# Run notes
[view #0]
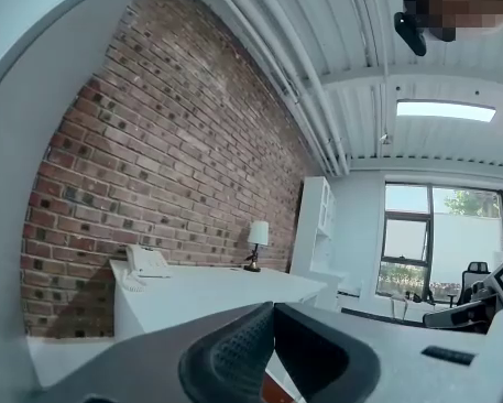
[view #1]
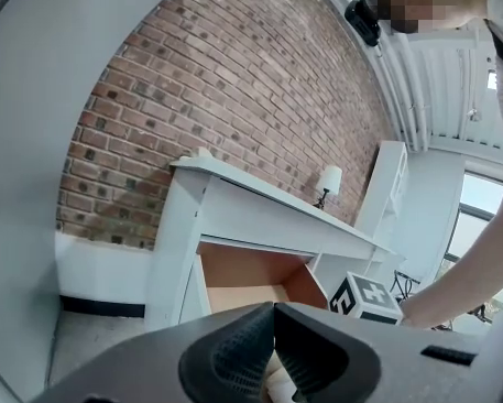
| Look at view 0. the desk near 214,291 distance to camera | 0.6 m |
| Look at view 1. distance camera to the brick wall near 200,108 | 0.7 m |
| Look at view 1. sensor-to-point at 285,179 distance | 1.0 m |
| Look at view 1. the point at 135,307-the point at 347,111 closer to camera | the point at 135,307 |
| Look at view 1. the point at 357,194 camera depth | 1.5 m |
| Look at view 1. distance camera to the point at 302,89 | 0.9 m |
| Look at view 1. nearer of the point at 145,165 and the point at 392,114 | the point at 145,165 |
